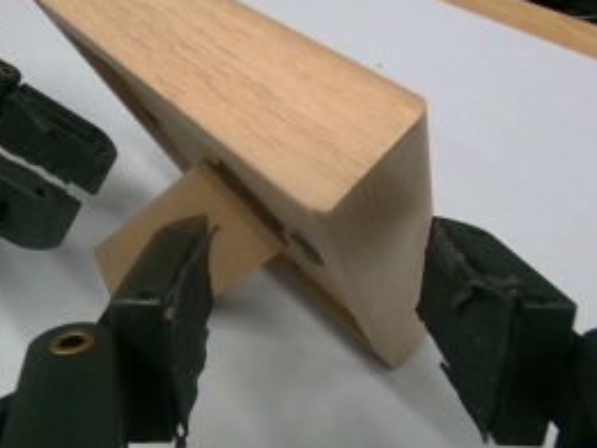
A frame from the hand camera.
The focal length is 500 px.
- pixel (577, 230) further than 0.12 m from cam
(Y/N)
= Y
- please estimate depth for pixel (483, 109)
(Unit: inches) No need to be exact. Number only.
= 12
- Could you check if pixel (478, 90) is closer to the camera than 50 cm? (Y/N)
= Y
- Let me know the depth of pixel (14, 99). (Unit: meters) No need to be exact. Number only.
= 0.16
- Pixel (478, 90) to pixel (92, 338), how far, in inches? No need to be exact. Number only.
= 12
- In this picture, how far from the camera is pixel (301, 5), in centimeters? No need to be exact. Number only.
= 38
